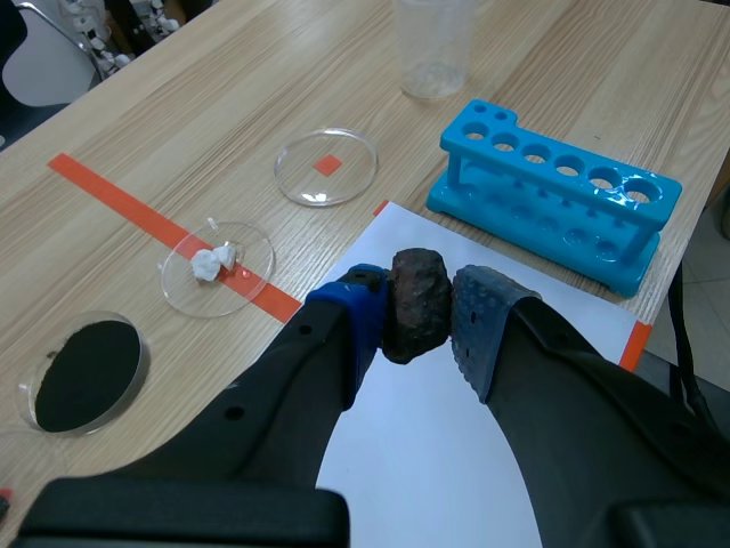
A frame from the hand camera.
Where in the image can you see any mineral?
(416,295)
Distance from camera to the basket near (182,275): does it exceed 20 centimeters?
Not in view
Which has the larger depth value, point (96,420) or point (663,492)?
point (96,420)
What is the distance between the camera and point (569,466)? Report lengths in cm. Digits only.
9.0
